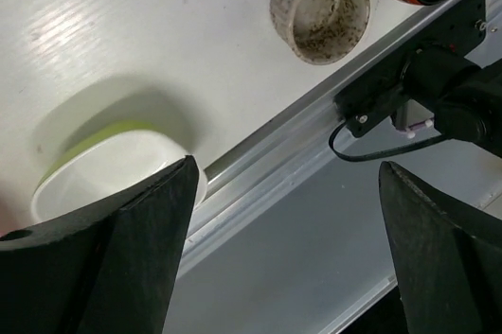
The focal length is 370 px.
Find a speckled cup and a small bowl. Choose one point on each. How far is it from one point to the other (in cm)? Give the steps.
Speckled cup: pixel (320, 6), depth ~ 30.6 cm
Small bowl: pixel (127, 152), depth ~ 29.7 cm
Offset in the image plane ~ 19.7 cm
Depth offset = 30.6 - 29.7 = 0.9 cm
Total distance = sqrt(offset in the image plane**2 + depth offset**2) = sqrt(19.7**2 + 0.9**2) = 19.7 cm
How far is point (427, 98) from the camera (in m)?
0.367
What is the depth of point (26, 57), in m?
0.227
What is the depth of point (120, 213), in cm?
9.0
